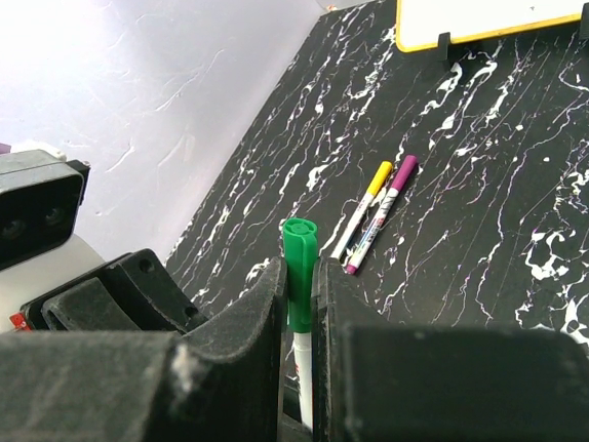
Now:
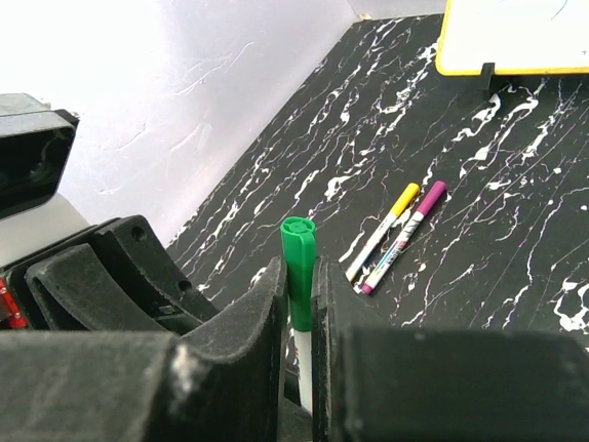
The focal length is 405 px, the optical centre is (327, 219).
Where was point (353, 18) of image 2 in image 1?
[320, 12]
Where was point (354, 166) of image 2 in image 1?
[331, 154]
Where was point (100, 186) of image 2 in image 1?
[94, 208]
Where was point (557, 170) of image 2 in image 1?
[519, 127]
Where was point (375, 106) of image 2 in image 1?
[346, 93]
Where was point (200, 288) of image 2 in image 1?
[201, 294]
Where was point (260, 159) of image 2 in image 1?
[244, 161]
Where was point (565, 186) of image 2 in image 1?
[528, 141]
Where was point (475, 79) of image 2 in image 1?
[435, 51]
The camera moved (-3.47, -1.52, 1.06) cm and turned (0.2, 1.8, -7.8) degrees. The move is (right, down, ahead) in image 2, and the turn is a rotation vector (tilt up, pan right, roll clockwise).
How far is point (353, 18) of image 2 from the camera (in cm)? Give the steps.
Same point in image 1: (320, 12)
Lens distortion: small
With the camera's turn undone = (320, 12) rotated by (-0.2, -1.8, 7.8) degrees = (335, 14)
Disparity in x = 335 - 353 = -18 px
Pixels from centre = 335 - 327 = 8 px
Depth = (focal length · move right - pixels from centre · move ahead) / disparity = (405 · (-3.47) - 8 · 1.06) / (-18) = (-1405.35 - 8.48) / (-18) = -1413.83 / (-18) = 78.5 cm
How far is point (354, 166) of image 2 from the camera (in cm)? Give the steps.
Same point in image 1: (331, 154)
Lens distortion: small
With the camera's turn undone = (331, 154) rotated by (-0.2, -1.8, 7.8) degrees = (327, 156)
Disparity in x = 327 - 354 = -27 px
Pixels from centre = 327 - 327 = 0 px
Depth = (focal length · move right - pixels from centre · move ahead) / disparity = (405 · (-3.47) - 0 · 1.06) / (-27) = (-1405.35 - 0) / (-27) = -1405.35 / (-27) = 52.0 cm
